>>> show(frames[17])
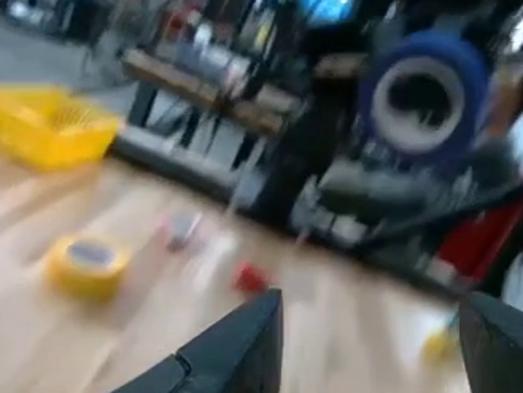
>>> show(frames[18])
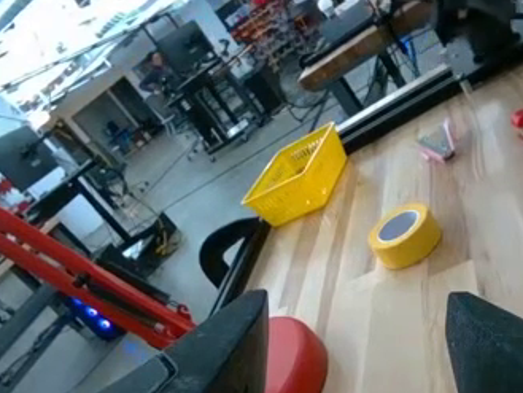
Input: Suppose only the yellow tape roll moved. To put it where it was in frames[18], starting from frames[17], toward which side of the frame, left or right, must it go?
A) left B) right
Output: B
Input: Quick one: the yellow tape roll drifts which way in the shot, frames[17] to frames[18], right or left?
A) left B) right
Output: B
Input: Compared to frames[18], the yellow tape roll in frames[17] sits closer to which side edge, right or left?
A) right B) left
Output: B
